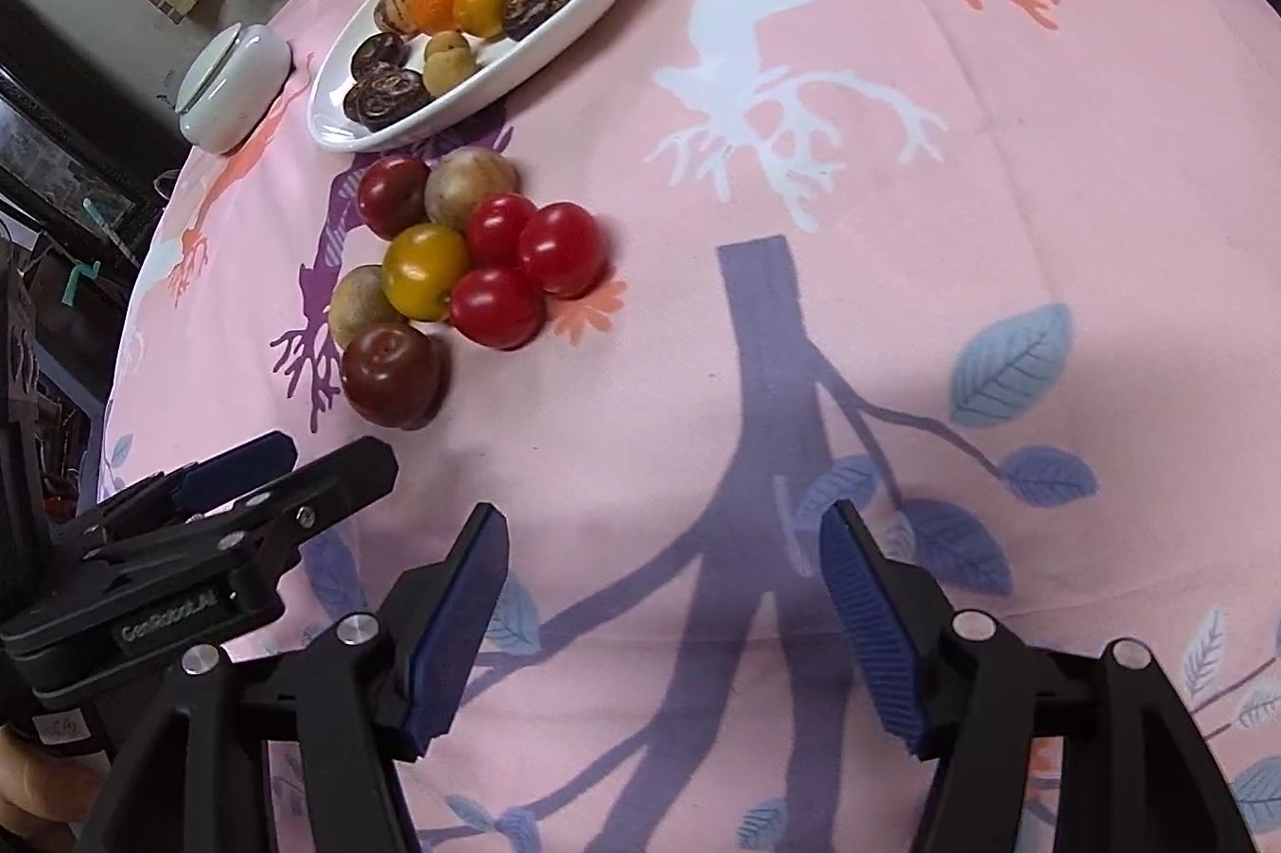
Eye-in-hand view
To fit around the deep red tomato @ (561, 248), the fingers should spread 1.3 inches.
